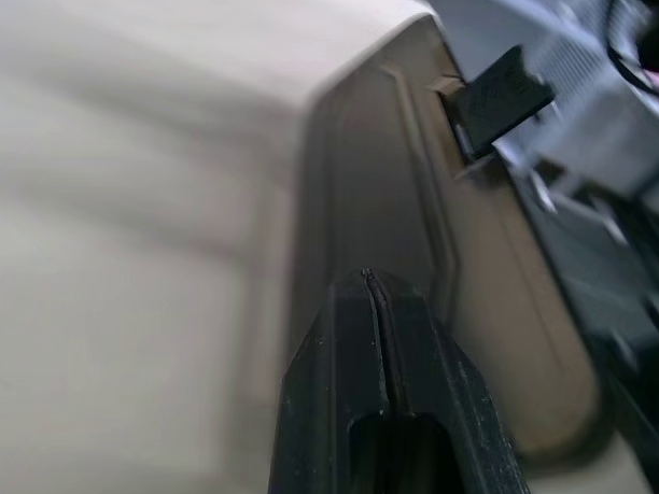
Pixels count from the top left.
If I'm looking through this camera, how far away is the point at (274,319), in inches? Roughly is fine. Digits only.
6

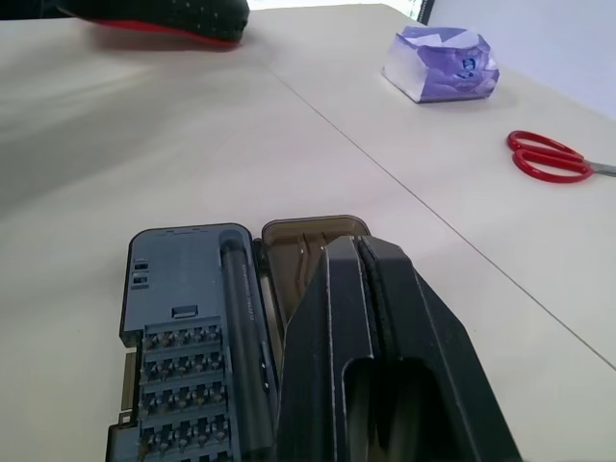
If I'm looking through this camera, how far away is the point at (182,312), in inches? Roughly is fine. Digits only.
9

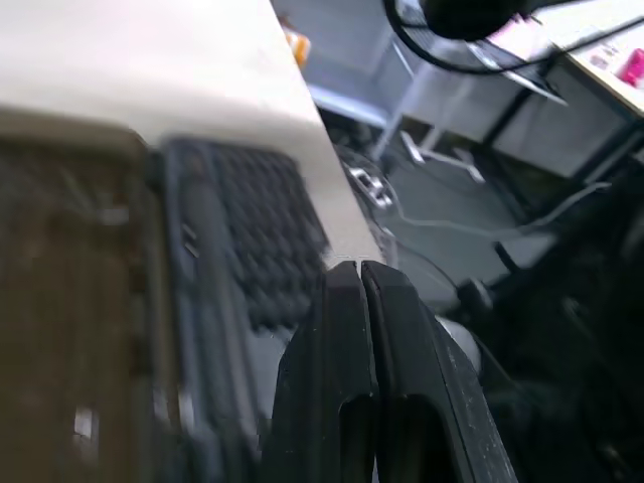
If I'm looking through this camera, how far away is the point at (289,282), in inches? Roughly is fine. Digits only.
7

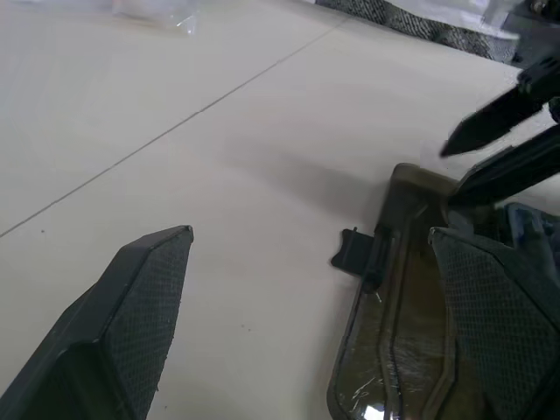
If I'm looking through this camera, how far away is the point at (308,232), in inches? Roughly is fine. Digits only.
9

